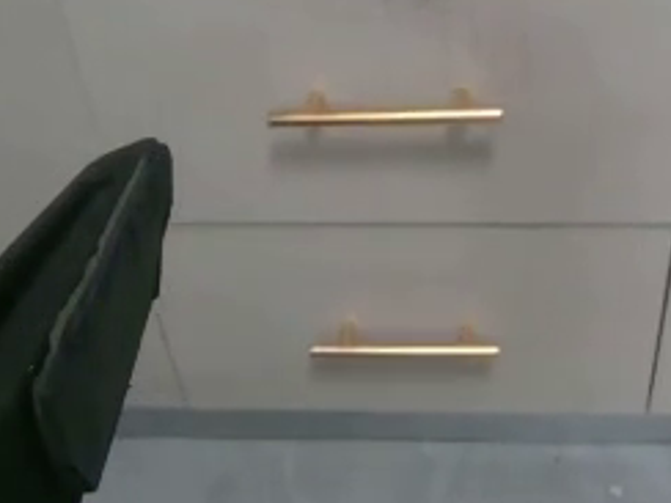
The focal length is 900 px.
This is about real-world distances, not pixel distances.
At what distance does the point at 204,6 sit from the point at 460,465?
458 millimetres

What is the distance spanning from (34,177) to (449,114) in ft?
0.985

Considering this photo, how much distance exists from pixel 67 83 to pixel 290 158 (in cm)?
15.4

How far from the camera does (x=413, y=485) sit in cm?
79.8

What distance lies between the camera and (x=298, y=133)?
62.8 centimetres

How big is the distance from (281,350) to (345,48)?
1.001 feet

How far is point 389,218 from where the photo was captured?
671 mm

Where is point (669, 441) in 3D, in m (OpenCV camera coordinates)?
(0.304, 0.173, 0.796)

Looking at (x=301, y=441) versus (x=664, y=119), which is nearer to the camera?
(x=664, y=119)

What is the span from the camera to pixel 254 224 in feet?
2.259

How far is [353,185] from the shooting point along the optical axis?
25.65 inches

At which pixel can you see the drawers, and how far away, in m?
(389, 70), 0.583 m

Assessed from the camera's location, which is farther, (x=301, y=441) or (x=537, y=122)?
(x=301, y=441)

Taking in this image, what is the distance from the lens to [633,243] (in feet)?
2.154

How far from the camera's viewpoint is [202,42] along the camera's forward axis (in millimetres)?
586

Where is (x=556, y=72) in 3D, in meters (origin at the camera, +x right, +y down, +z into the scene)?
(0.145, -0.117, 0.568)

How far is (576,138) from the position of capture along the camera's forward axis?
1.971 ft
